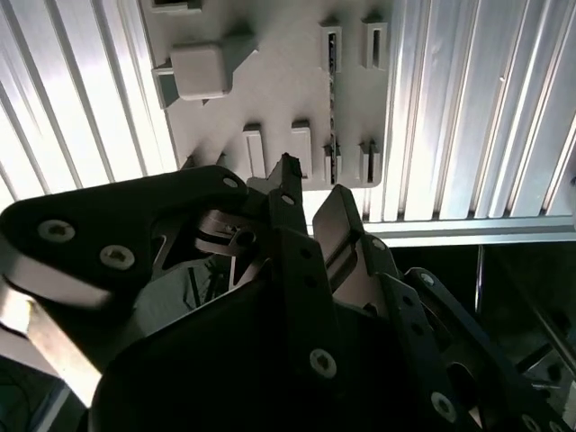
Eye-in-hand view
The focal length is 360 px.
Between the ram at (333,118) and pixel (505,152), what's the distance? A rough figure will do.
approximately 0.18m
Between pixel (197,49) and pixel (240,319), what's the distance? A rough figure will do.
approximately 0.16m
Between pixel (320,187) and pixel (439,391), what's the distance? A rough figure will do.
approximately 0.32m
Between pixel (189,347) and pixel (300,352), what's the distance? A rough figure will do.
approximately 0.02m
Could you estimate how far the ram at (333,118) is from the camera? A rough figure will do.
approximately 0.33m
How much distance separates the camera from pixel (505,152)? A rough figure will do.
approximately 0.36m
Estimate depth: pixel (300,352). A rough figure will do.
approximately 0.07m
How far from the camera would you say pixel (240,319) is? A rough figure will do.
approximately 0.08m
